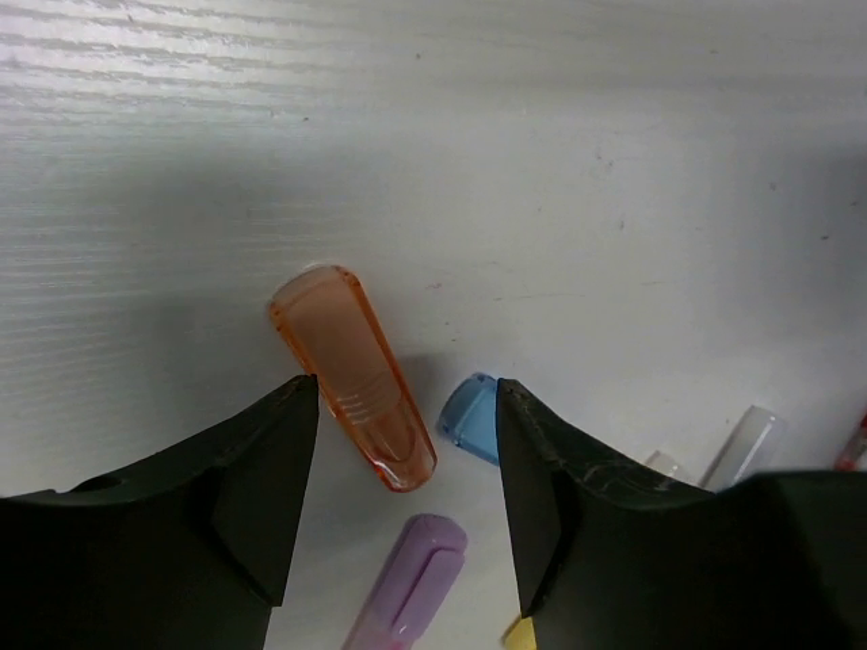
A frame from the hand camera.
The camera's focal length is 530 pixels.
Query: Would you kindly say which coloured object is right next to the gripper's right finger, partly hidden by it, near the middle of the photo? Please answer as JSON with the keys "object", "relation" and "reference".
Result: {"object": "blue object", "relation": "next to", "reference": "right gripper finger"}
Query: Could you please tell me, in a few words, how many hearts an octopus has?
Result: Three hearts
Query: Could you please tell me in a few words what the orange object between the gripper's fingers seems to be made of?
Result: Shiny, translucent plastic
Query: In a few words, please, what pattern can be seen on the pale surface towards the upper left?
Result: Wavy, grain-like lines
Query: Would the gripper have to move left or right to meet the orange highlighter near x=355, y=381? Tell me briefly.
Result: For the orange highlighter near x=355, y=381, it's left.
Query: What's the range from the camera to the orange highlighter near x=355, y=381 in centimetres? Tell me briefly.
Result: 16.2 cm.
